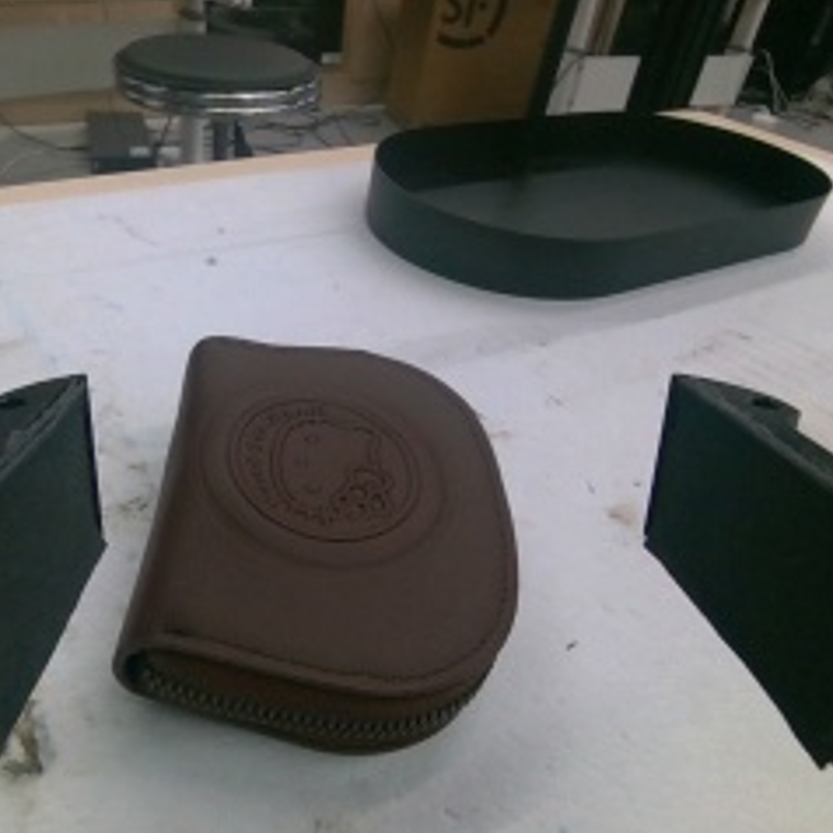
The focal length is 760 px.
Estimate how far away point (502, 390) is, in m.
0.284
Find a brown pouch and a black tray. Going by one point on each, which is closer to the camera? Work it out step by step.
Brown pouch: pixel (320, 614), depth ≈ 15.9 cm
Black tray: pixel (561, 208), depth ≈ 44.4 cm
Depths: 15.9 < 44.4
Closer to the camera: brown pouch
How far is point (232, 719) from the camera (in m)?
0.160
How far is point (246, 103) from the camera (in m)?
1.082
